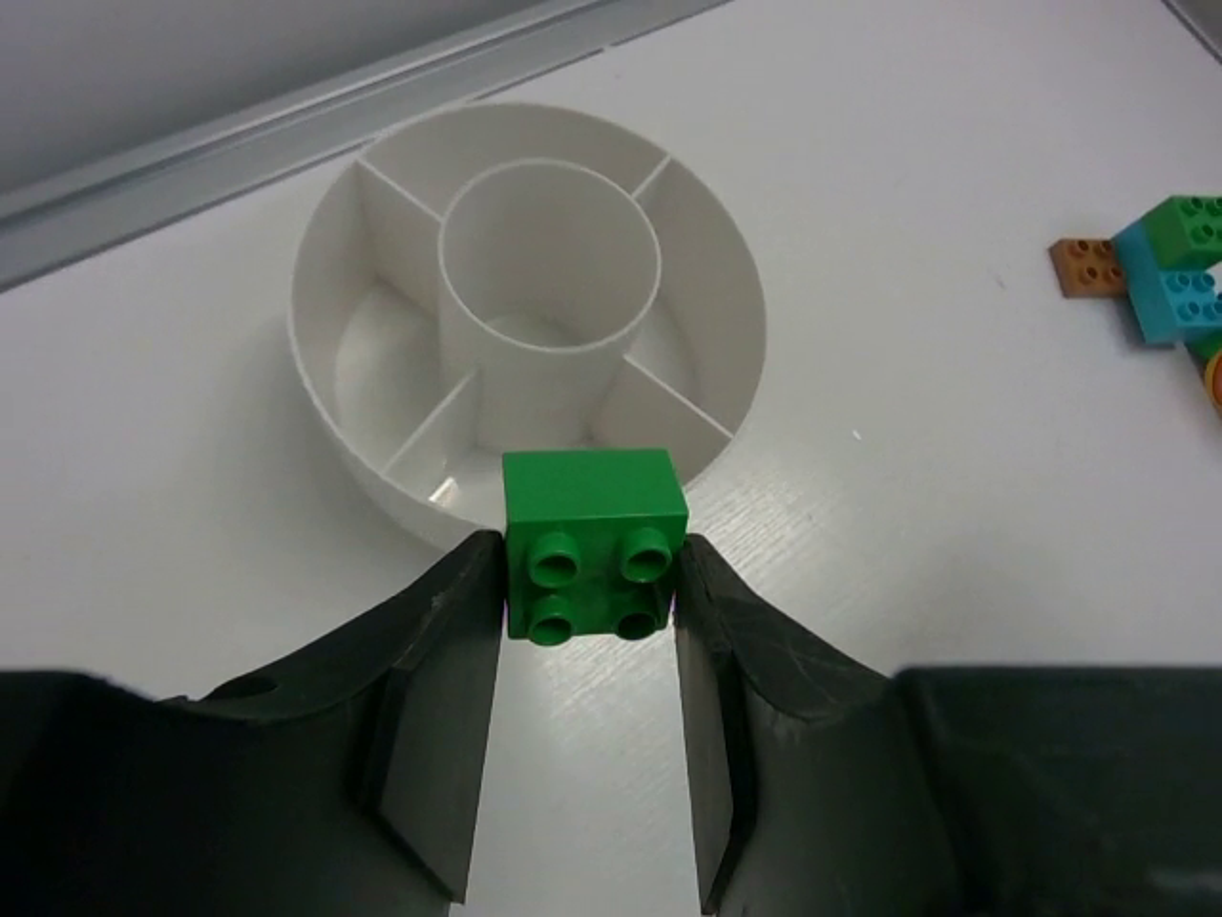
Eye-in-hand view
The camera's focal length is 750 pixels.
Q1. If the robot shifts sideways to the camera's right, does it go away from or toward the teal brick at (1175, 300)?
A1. toward

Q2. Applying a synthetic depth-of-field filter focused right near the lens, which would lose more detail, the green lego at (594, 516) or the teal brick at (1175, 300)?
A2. the teal brick

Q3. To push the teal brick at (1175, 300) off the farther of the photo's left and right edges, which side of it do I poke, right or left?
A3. right

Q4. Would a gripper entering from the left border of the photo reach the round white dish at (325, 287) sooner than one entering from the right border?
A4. yes

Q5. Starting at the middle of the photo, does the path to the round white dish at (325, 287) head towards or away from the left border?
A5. towards

